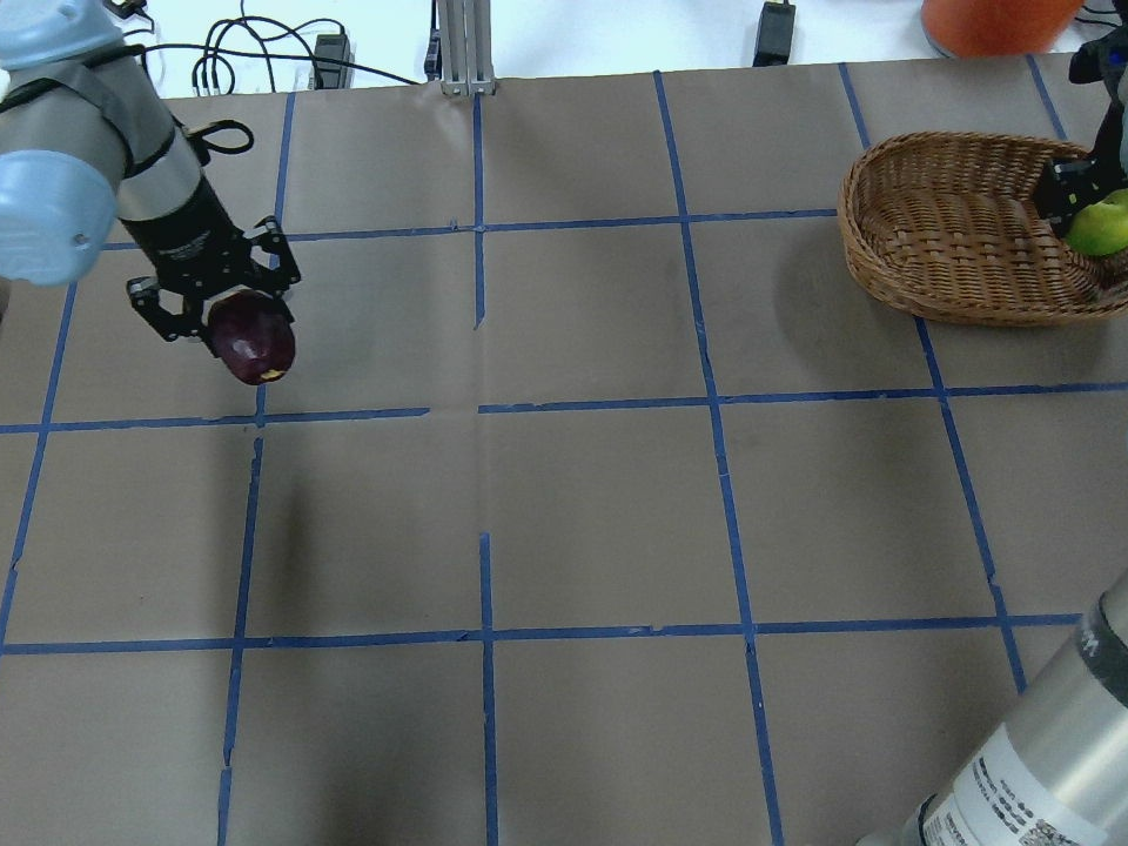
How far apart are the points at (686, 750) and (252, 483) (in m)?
0.498
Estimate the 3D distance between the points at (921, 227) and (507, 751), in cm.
72.8
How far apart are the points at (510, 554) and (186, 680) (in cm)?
33.3
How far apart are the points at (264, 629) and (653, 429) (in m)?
0.444
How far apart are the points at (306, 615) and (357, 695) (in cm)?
9.2
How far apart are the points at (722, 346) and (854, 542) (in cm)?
24.4
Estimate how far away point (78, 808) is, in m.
0.743
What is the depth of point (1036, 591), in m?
0.773
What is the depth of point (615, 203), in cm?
98.4
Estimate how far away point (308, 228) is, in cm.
99.5
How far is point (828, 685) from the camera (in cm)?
74.9
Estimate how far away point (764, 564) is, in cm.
80.1
